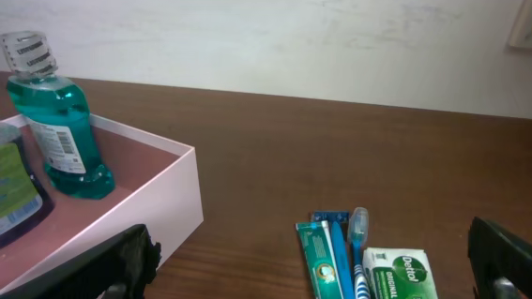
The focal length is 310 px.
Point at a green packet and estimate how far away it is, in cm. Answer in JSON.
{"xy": [313, 231], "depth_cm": 30.6}
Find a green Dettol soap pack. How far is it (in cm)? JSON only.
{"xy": [397, 266], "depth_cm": 25.1}
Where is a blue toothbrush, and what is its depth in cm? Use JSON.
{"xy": [359, 219], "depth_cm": 30.6}
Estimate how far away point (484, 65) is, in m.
0.583
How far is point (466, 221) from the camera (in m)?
0.349
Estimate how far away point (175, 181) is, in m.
0.259
